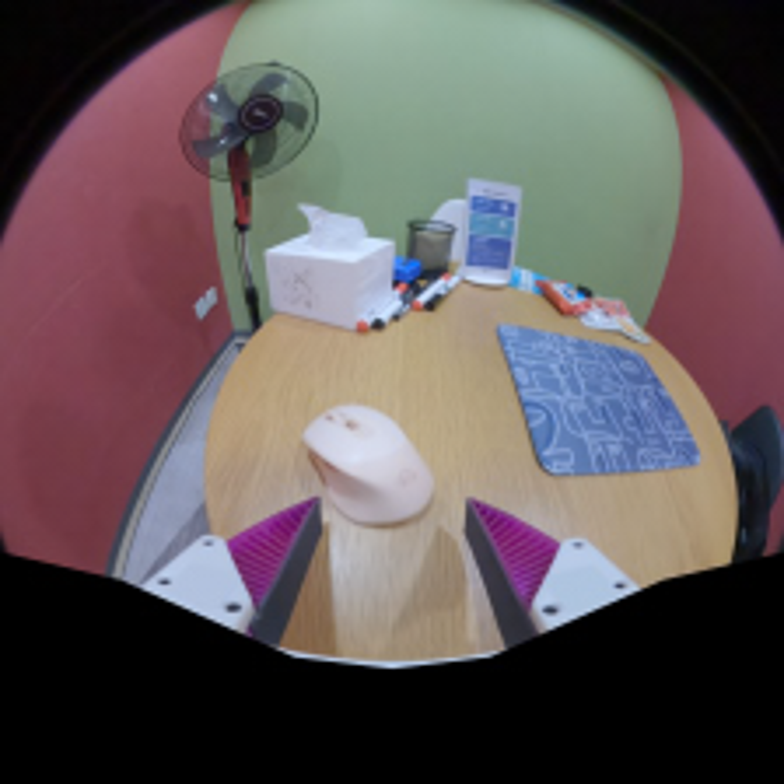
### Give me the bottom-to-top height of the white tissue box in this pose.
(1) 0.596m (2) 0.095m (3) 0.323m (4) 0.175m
2

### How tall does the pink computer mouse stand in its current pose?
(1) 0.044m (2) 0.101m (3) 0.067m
1

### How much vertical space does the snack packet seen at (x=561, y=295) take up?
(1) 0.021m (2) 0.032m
2

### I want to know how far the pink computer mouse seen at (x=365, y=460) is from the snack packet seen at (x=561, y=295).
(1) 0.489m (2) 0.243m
1

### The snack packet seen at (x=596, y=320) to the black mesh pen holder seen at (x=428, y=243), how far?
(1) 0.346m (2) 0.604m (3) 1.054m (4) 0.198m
1

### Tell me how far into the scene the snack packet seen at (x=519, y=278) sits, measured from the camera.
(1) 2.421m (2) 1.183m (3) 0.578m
3

